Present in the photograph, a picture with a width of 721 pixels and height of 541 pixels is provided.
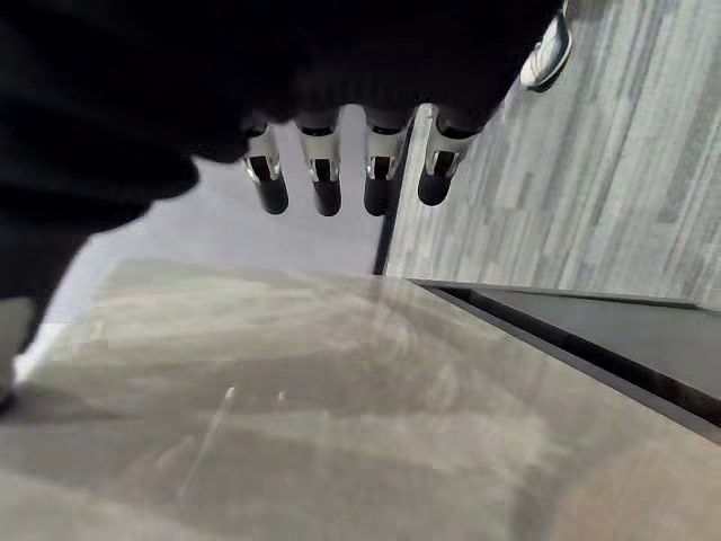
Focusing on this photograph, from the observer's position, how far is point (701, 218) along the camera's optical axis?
2.012 ft

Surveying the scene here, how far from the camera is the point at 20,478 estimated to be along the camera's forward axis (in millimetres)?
107

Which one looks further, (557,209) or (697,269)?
(557,209)

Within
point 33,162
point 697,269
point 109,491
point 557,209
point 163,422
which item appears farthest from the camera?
point 557,209

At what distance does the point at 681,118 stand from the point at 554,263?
351 mm

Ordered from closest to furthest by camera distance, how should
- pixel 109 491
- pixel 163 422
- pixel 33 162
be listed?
pixel 33 162, pixel 109 491, pixel 163 422

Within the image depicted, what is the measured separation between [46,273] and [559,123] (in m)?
0.966

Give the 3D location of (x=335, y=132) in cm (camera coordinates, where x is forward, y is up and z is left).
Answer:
(12.7, 5.6, 0.6)

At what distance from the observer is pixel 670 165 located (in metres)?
0.654

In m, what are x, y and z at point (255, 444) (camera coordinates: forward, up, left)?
(0.123, -0.059, 0.035)

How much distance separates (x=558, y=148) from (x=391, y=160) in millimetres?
842

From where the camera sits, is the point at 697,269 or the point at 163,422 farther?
the point at 697,269

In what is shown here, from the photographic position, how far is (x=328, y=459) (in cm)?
14.3

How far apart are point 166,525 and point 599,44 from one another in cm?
101.9

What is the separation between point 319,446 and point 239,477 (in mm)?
34

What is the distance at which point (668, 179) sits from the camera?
2.159ft

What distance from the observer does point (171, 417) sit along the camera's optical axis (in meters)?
0.133

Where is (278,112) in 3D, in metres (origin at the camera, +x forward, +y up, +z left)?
(0.064, 0.032, 0.014)

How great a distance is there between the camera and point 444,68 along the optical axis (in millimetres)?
70

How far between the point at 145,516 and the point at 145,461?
2.0cm

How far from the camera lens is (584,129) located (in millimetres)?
750

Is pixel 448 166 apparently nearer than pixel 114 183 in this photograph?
No

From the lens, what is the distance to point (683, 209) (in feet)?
2.141
